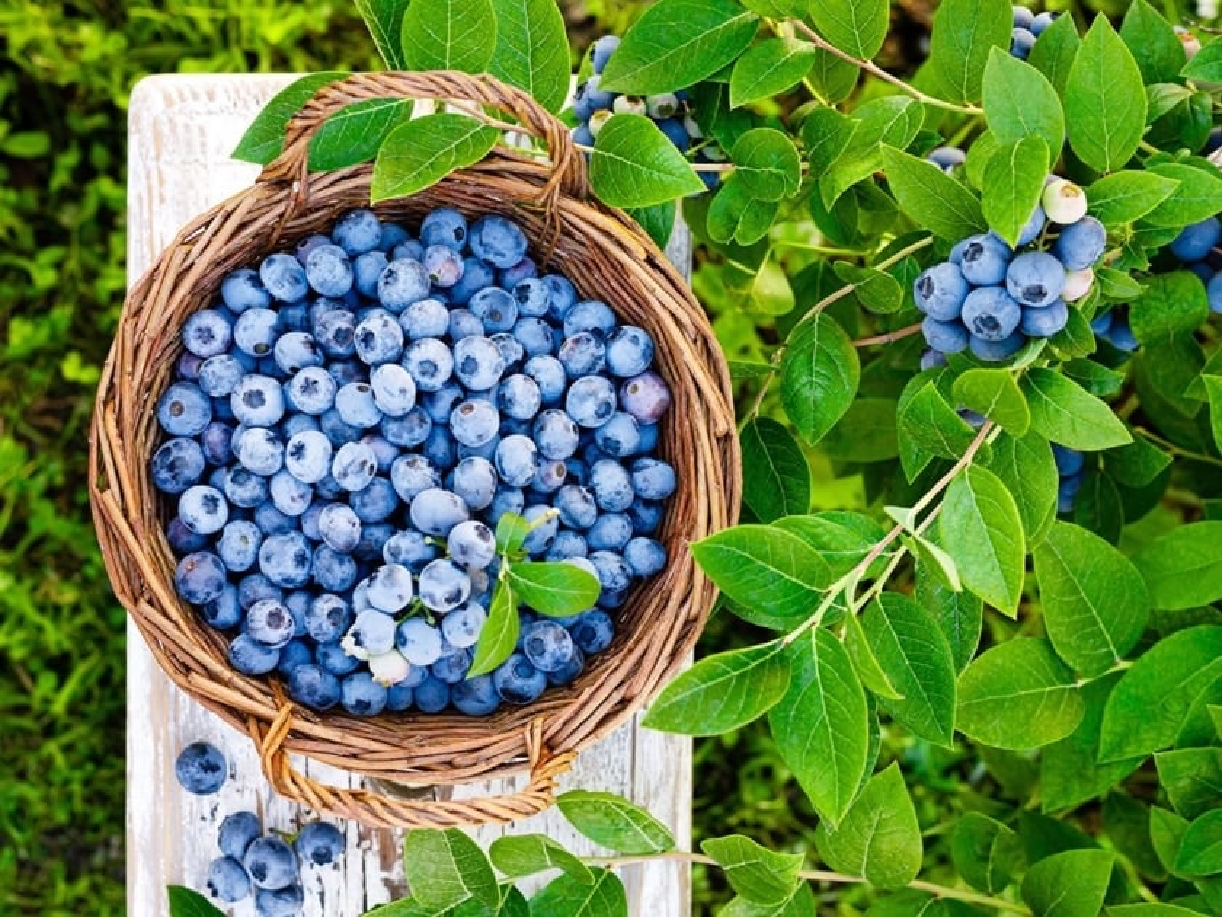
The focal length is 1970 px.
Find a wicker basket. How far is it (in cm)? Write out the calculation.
Position in the image: (554, 246)
Endpoints: (415, 823), (426, 77)
Apparent span = sqrt((426 - 415)^2 + (823 - 77)^2) = 746 px
True span ≈ 23.2 cm
Depth = focal length * true span / apparent span = 1970 * 23.2 / 746 = 61.3 cm
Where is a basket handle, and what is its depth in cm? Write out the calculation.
Position in the image: (440, 93)
Endpoints: (297, 114), (568, 128)
Apparent span = sqrt((568 - 297)^2 + (128 - 114)^2) = 271 px
True span ≈ 8.2 cm
Depth = focal length * true span / apparent span = 1970 * 8.2 / 271 = 59.6 cm
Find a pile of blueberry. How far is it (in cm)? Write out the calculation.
Position in the image: (408, 462)
Endpoints: (176, 549), (652, 370)
Apparent span = sqrt((652 - 176)^2 + (549 - 370)^2) = 509 px
True span ≈ 16.3 cm
Depth = focal length * true span / apparent span = 1970 * 16.3 / 509 = 63.1 cm
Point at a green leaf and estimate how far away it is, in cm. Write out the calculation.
Position in the image: (824, 724)
Endpoints: (816, 628), (834, 824)
Apparent span = sqrt((834 - 816)^2 + (824 - 628)^2) = 197 px
True span ≈ 5.4 cm
Depth = focal length * true span / apparent span = 1970 * 5.4 / 197 = 54.0 cm
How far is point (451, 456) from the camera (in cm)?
64.2
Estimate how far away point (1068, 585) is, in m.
0.623
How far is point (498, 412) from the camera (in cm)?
63.3
